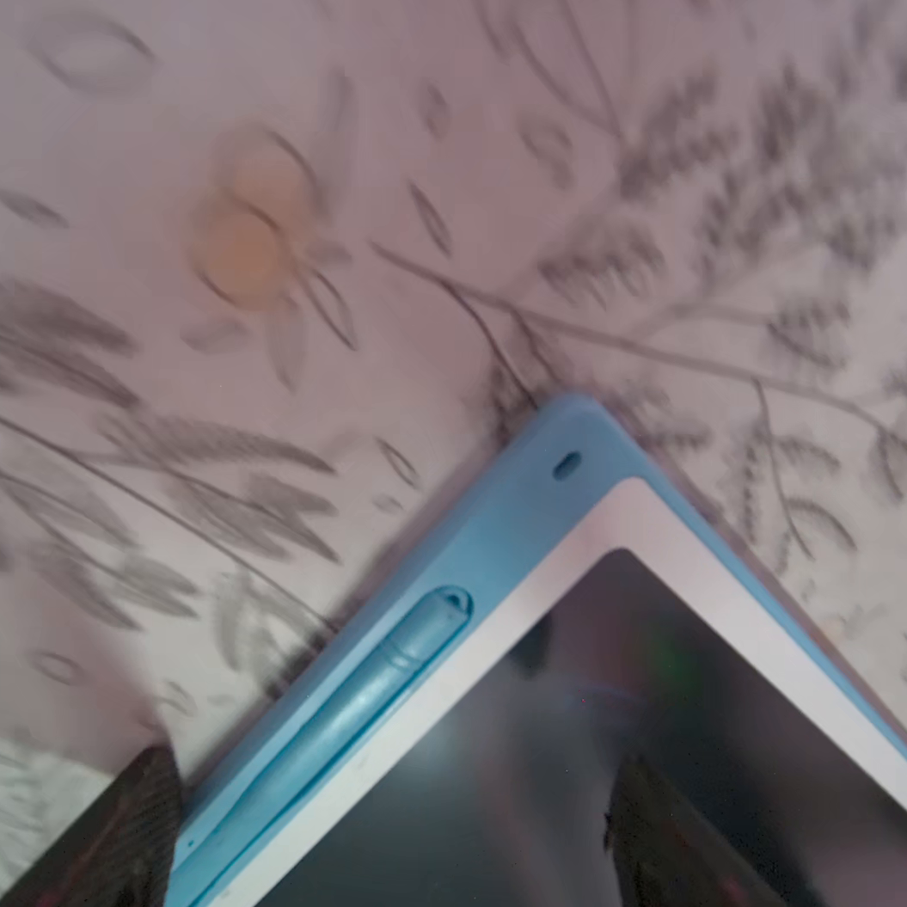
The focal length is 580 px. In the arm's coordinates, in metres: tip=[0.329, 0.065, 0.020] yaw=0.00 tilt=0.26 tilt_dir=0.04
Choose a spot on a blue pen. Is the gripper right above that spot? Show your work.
Blue pen: at (387, 671)
Where the gripper would land: (404, 749)
Gap right in the picture ≈ -0.002 m
Gap up in the picture ≈ 0.016 m
Picture right, in the arm's axes = (cos(yaw), sin(yaw)) = (cos(0.00), sin(0.00)) = (1.000, 0.000)
Picture up, in the arm's axes = (-sin(yaw), cos(yaw)) = (0.000, 1.000)
Move = gap right × picture right + gap up × picture up = -0.002 × (1.000, 0.000) + 0.016 × (0.000, 1.000) = (-0.002, 0.016) m
Target = tip + move = (0.329, 0.065) + (-0.002, 0.016) = (0.327, 0.081) m
Length of the move = √((-0.002)² + 0.016²) = 0.016 m
Lined up (within 0.02 m)? 0.016 < 0.02, so yes
